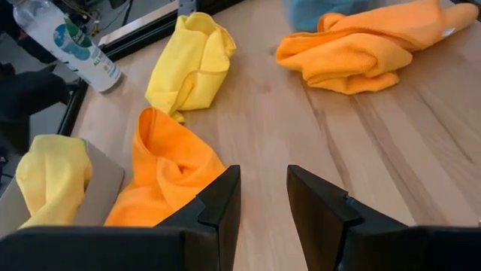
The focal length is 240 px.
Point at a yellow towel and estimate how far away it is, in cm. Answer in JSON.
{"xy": [54, 169], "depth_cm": 33.5}
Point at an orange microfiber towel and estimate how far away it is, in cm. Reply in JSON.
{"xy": [348, 57], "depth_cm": 29.0}
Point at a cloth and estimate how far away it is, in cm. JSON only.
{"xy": [189, 72], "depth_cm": 40.6}
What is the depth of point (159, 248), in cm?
3.5
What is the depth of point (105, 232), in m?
0.04
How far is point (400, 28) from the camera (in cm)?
28.2
